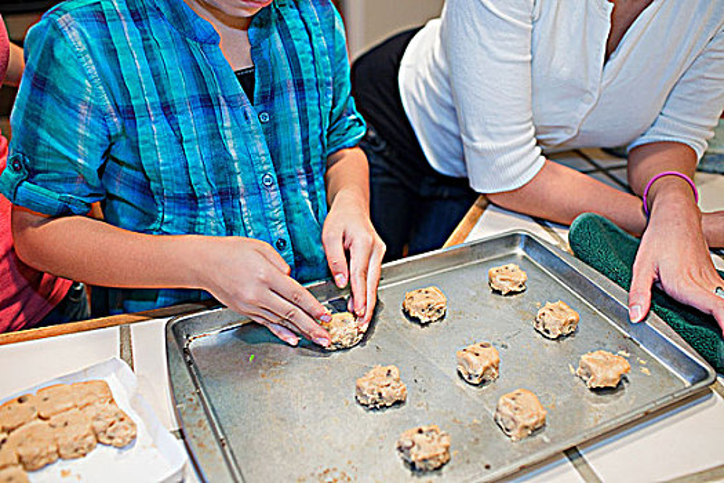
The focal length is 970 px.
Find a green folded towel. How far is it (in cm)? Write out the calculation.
Pixel: (619, 271)
Edges: (575, 220), (723, 356)
Size in the image = √((723 − 575)² + (356 − 220)²) = 201 px
True size ≈ 21.3 cm
Depth = focal length × true size ÷ size in the image = 970 × 21.3 ÷ 201 = 102.8 cm
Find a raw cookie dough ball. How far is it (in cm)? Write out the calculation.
Pixel: (519, 414)
Edges: (498, 425), (539, 403)
Size in the image = √((539 − 498)² + (425 − 403)²) = 47 px
True size ≈ 4.1 cm
Depth = focal length × true size ÷ size in the image = 970 × 4.1 ÷ 47 = 84.6 cm
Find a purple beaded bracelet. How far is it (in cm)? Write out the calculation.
Pixel: (669, 174)
Edges: (644, 192), (692, 181)
Size in the image = √((692 − 644)² + (192 − 181)²) = 49 px
True size ≈ 5.8 cm
Depth = focal length × true size ÷ size in the image = 970 × 5.8 ÷ 49 = 114.8 cm
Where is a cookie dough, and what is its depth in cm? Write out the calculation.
Pixel: (424, 447)
Edges: (397, 446), (448, 449)
Size in the image = √((448 − 397)² + (449 − 446)²) = 51 px
True size ≈ 4.3 cm
Depth = focal length × true size ÷ size in the image = 970 × 4.3 ÷ 51 = 81.8 cm
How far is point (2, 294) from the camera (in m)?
1.010
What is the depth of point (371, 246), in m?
0.993
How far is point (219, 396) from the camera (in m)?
0.879
